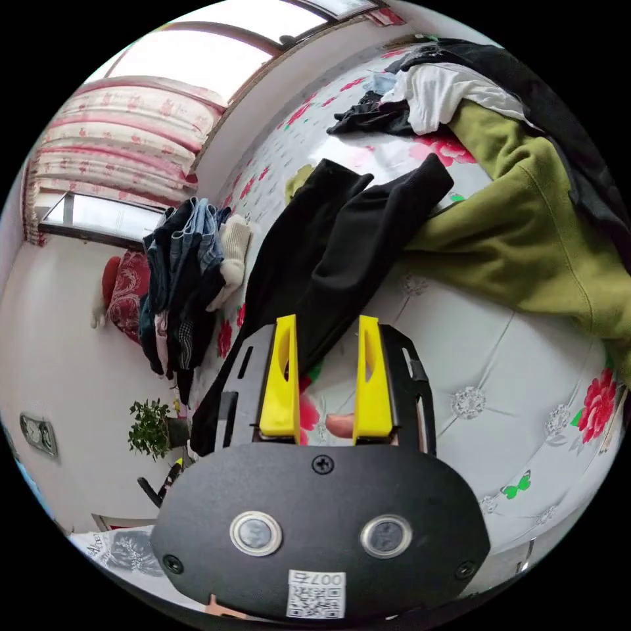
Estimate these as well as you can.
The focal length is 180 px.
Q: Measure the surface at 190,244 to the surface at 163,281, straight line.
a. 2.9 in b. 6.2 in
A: b. 6.2 in
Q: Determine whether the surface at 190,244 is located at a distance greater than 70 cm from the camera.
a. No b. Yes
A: a. No
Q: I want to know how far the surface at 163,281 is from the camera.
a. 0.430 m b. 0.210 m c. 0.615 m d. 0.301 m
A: a. 0.430 m
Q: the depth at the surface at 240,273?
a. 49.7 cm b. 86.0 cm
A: a. 49.7 cm
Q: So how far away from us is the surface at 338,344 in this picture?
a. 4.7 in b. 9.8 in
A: b. 9.8 in
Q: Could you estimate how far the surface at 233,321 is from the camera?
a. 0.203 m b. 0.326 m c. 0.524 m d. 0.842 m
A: c. 0.524 m
